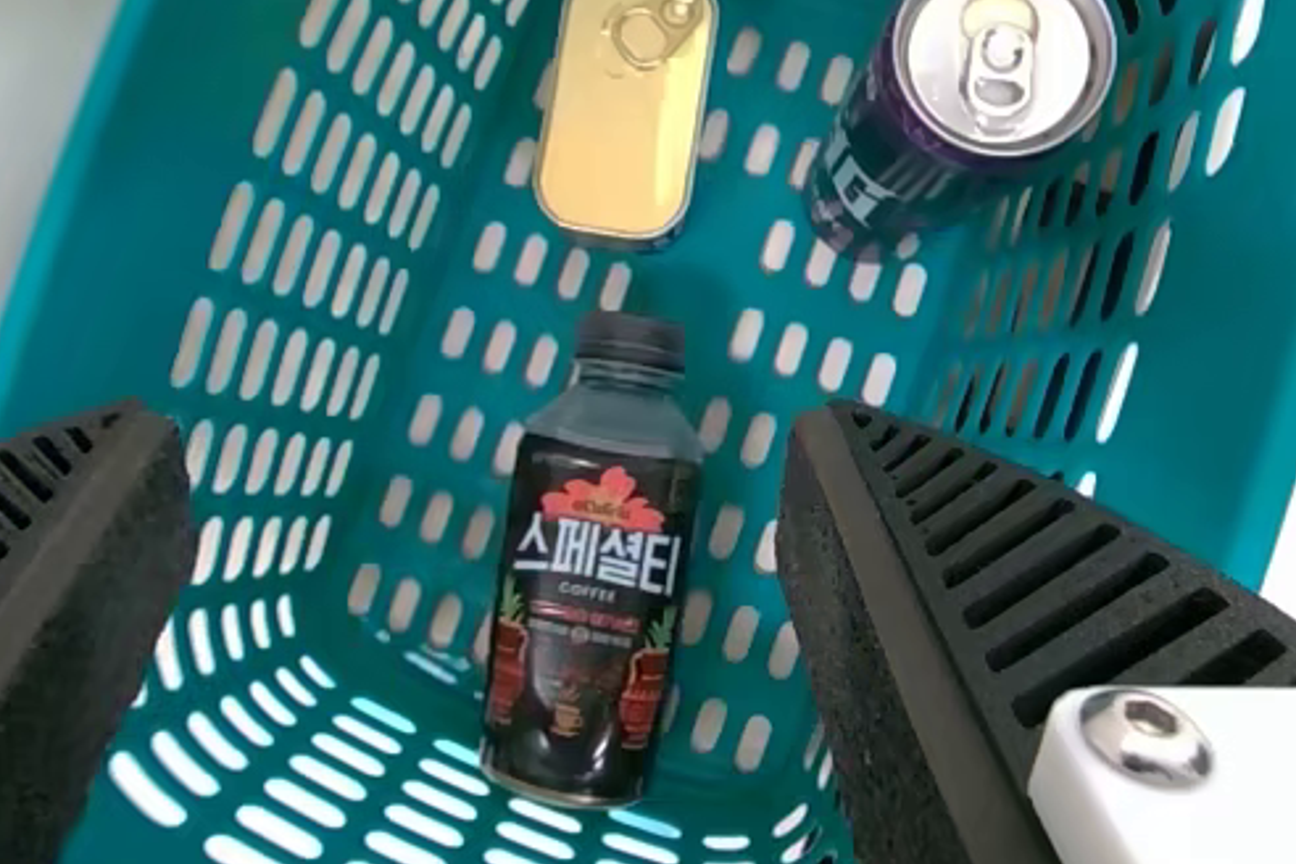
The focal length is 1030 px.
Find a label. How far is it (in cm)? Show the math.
Location: (594, 604)
Edges: (559, 796), (611, 455)
Apparent size = sqrt((611 - 559)**2 + (796 - 455)**2) = 345 px
True size ~ 11.1 cm
Distance from the camera = focal length * true size / apparent size = 1030 * 11.1 / 345 = 33.1 cm
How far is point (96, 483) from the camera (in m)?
0.101
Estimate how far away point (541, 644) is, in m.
0.335
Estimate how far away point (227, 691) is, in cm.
33.2
